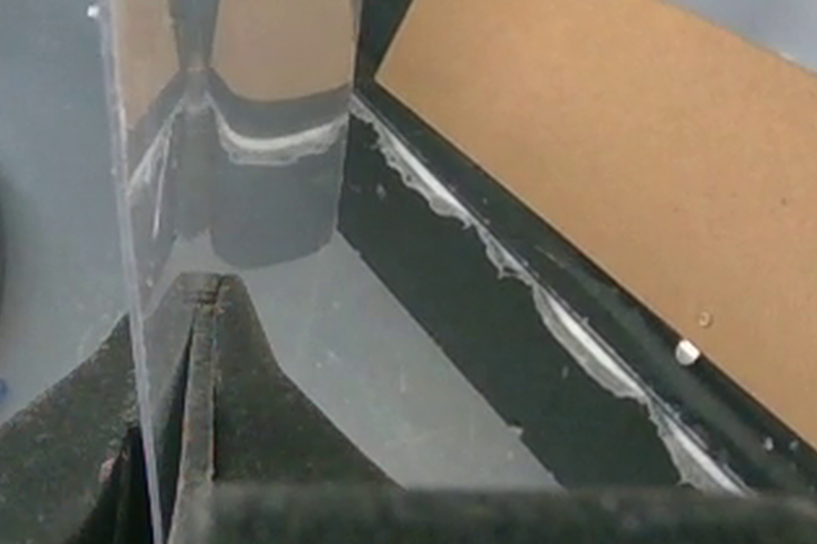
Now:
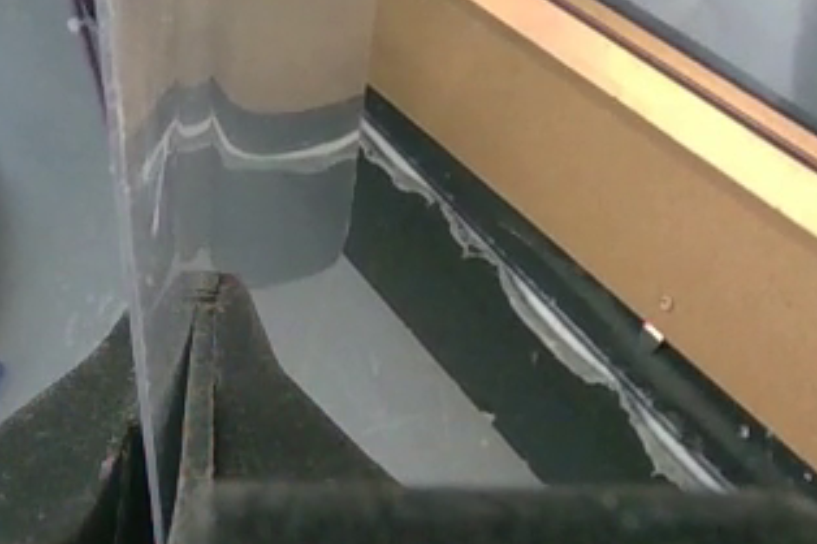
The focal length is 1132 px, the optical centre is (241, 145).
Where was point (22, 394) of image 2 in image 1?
[22, 401]
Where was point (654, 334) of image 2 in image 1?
[689, 350]
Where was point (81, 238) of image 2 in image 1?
[101, 257]
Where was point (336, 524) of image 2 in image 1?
on the gripper
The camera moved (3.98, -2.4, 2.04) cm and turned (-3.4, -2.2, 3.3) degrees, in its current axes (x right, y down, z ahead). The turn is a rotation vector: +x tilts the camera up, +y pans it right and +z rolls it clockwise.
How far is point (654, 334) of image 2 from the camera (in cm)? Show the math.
Same point in image 1: (689, 350)
Lens distortion: small
With the camera's turn undone = (689, 350) rotated by (3.4, 2.2, -3.3) degrees = (745, 257)
Parallax in x = 745 - 654 = 91 px
Pixels from centre = 745 - 241 = 504 px
Depth = (focal length * move right - pixels from centre * move ahead) / parallax = (1132 * 3.98 - 504 * 2.04) / 91 = (4505.36 - 1028.16) / 91 = 3477.2 / 91 = 38.2 cm
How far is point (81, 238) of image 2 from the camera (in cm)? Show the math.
Same point in image 1: (101, 257)
Lens distortion: small
With the camera's turn undone = (101, 257) rotated by (3.4, 2.2, -3.3) degrees = (150, 196)
Parallax in x = 150 - 81 = 69 px
Pixels from centre = 150 - 241 = -91 px
Depth = (focal length * move right - pixels from centre * move ahead) / parallax = (1132 * 3.98 - (-91) * 2.04) / 69 = (4505.36 - (-185.64)) / 69 = 4691 / 69 = 68.0 cm
